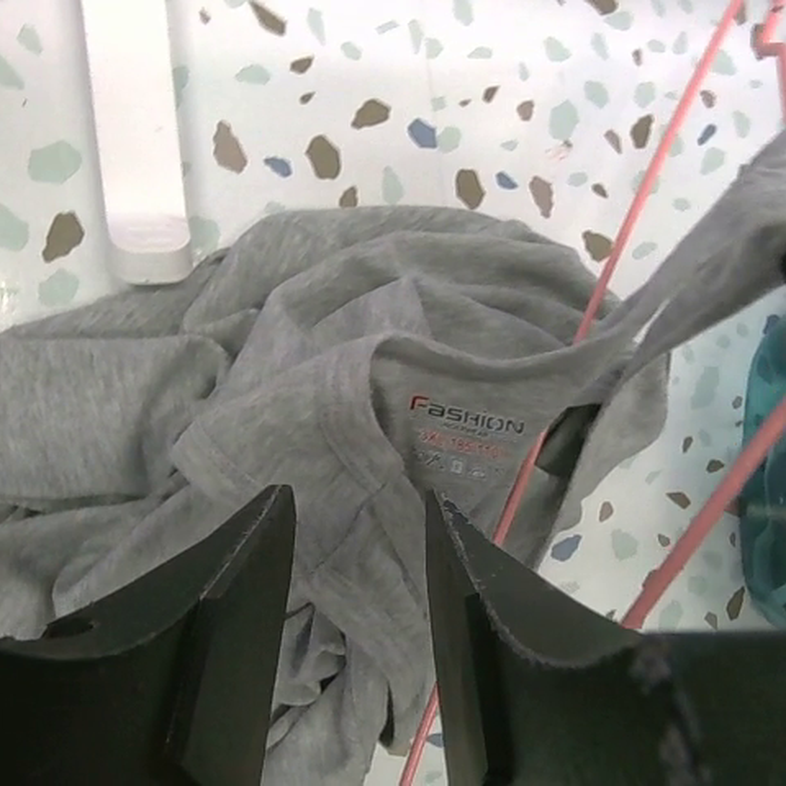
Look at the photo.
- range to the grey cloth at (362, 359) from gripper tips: 5 cm
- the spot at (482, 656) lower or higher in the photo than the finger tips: lower
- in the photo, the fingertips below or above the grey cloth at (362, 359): below
